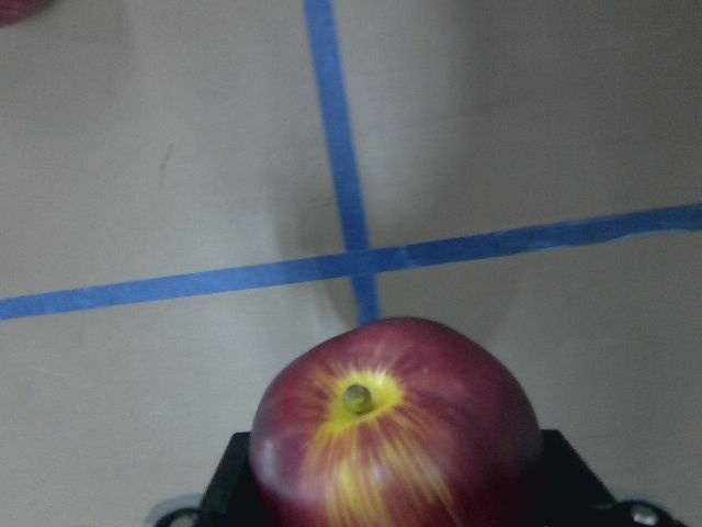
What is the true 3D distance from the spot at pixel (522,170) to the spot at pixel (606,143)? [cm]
2.9cm
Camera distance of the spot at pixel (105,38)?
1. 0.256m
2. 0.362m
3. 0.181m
3. 0.181m
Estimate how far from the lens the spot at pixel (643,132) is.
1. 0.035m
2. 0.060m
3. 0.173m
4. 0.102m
3. 0.173m
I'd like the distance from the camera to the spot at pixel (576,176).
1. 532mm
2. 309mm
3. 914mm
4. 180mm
4. 180mm
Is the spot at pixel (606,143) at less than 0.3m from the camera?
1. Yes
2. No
1. Yes
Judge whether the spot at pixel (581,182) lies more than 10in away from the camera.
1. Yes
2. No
2. No
